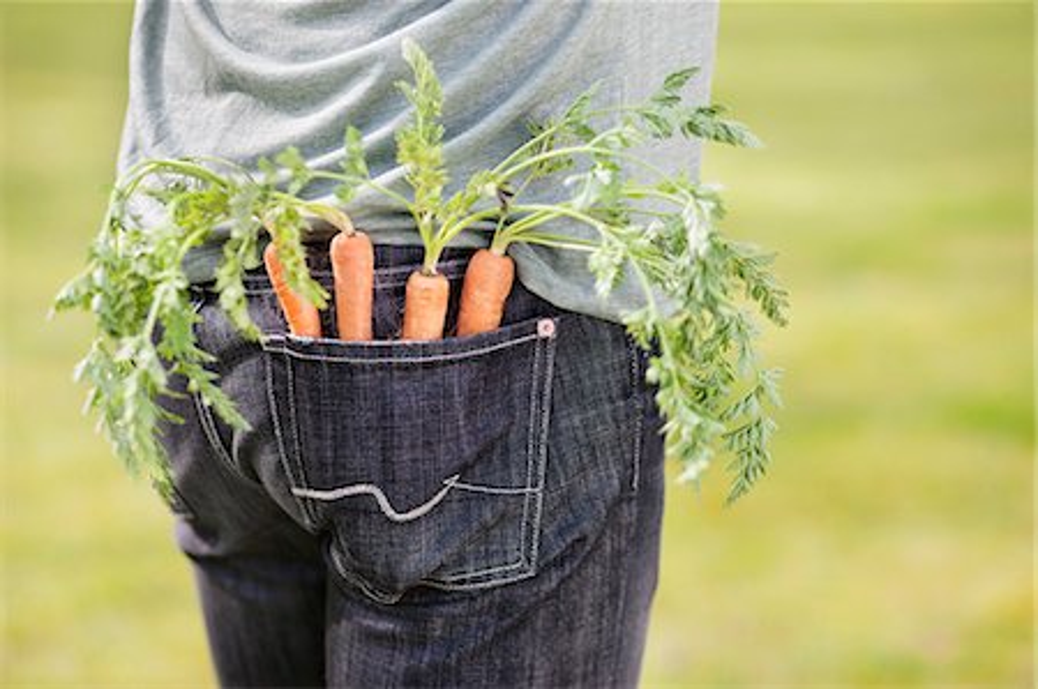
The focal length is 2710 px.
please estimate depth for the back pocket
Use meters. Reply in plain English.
The back pocket is at a depth of 1.50 m.

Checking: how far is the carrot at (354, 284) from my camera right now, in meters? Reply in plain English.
The distance from the camera to the carrot at (354, 284) is 1.48 m.

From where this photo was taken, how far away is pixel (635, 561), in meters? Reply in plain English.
Seen from the camera, pixel (635, 561) lies at a depth of 1.60 m.

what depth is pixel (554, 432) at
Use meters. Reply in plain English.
The range from the camera to pixel (554, 432) is 1.54 m.

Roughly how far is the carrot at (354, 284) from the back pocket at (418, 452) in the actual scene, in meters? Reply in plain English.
The Euclidean distance from the carrot at (354, 284) to the back pocket at (418, 452) measures 0.10 m.

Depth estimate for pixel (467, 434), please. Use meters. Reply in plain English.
The camera is separated from pixel (467, 434) by 1.50 m.

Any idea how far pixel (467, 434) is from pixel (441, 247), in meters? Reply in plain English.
Measured in 3D, the distance from pixel (467, 434) to pixel (441, 247) is 0.10 m.

